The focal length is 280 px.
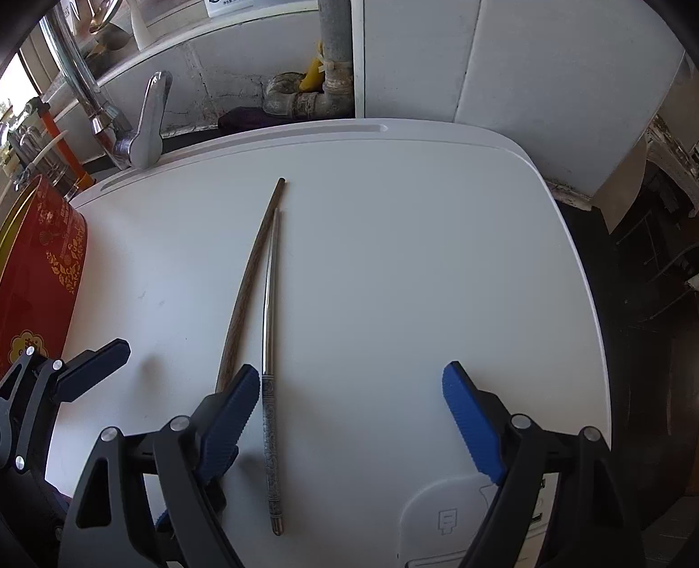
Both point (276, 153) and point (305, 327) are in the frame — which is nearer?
point (305, 327)

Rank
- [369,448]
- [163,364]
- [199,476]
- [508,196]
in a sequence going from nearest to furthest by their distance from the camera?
[199,476] → [369,448] → [163,364] → [508,196]

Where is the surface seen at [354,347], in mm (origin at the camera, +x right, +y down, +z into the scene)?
(2, 30, 129)

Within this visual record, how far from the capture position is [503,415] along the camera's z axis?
72mm

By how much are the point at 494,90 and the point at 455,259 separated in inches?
6.64

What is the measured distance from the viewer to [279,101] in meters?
0.243

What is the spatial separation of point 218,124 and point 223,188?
151mm

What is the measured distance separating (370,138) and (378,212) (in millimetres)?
80

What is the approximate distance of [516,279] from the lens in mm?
139

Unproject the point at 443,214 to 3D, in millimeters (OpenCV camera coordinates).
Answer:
(58, -44, 161)

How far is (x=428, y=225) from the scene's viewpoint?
6.18 inches

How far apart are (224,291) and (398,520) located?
15.0cm

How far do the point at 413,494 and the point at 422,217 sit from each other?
0.151m

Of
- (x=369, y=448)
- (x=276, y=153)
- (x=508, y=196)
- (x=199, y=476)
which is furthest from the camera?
(x=276, y=153)

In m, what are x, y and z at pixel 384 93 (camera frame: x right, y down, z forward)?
(0.031, -0.172, 0.204)

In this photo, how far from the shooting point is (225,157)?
7.89 inches

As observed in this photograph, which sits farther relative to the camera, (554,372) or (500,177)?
(500,177)

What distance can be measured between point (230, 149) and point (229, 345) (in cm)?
17.2

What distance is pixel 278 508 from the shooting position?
0.094m

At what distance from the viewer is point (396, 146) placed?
191 millimetres

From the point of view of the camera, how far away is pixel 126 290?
151mm

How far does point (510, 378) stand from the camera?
0.116m
